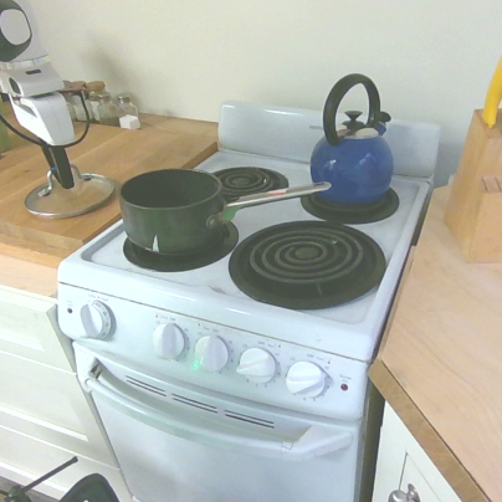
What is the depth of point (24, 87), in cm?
71.1
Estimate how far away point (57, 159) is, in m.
0.823
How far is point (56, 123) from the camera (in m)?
0.744
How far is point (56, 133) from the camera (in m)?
0.748
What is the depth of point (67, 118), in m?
0.753
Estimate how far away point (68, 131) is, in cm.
75.9
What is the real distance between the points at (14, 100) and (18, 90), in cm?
6.8
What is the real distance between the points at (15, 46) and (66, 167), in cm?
21.9
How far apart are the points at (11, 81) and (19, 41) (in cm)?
7.0
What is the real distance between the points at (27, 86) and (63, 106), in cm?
5.3
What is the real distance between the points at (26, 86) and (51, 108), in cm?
4.3
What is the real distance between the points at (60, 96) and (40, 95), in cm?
2.7
